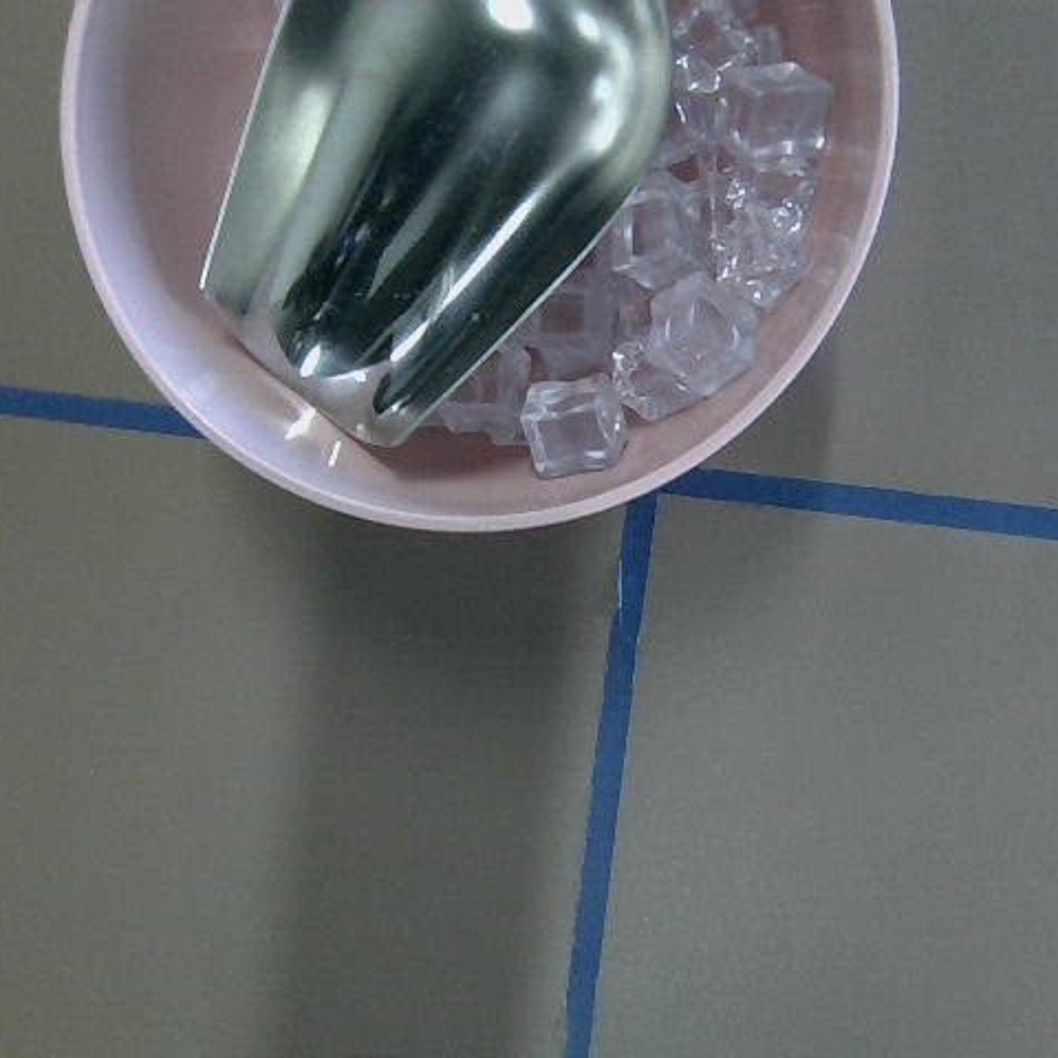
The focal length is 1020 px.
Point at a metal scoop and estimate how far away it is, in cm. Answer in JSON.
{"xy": [439, 153], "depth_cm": 25.4}
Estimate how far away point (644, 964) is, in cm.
34.1
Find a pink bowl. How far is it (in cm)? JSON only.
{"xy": [162, 71], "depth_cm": 27.2}
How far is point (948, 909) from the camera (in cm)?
33.3
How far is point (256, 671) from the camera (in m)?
0.348
